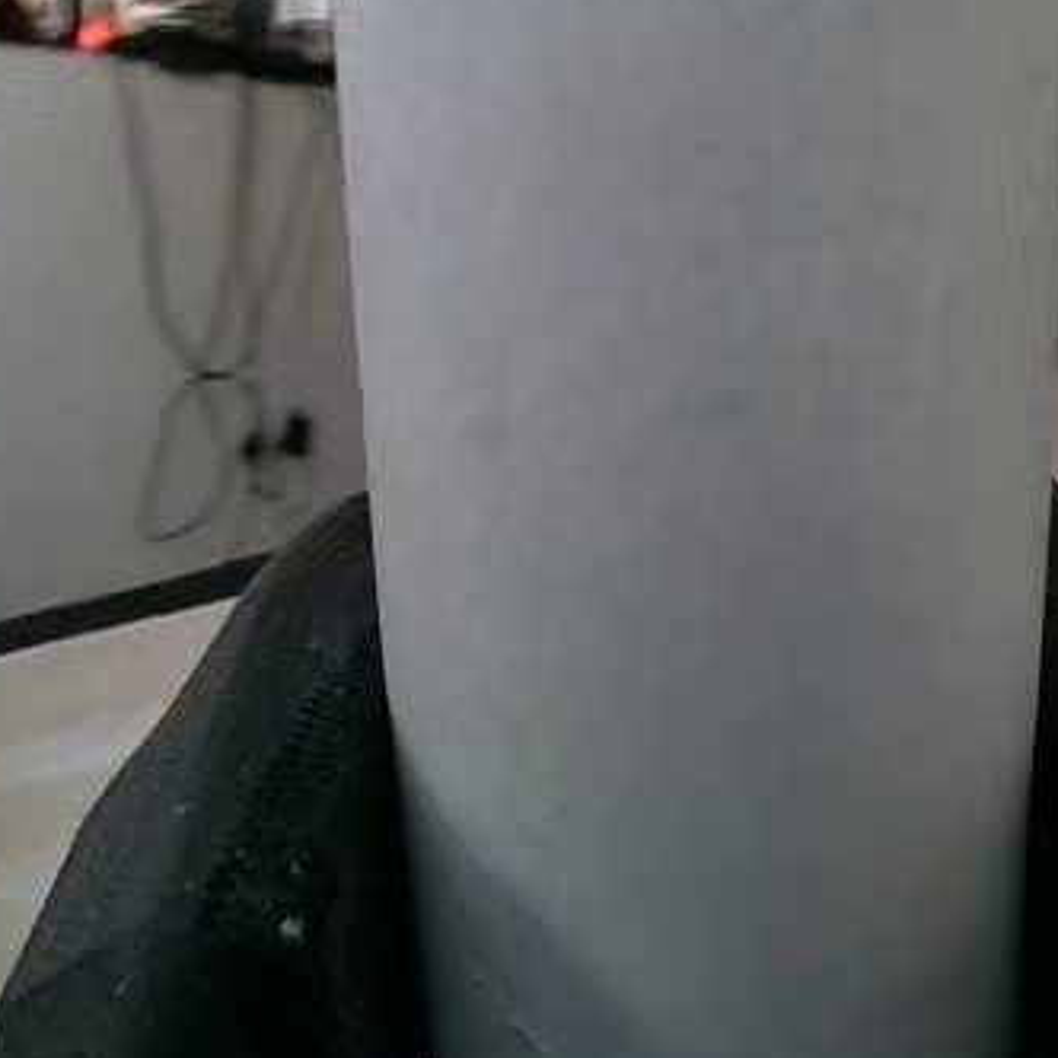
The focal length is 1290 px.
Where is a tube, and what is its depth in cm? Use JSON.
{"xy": [696, 358], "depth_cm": 5.6}
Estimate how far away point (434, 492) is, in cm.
6.2
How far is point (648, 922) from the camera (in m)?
0.061
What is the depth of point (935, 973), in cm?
6.4
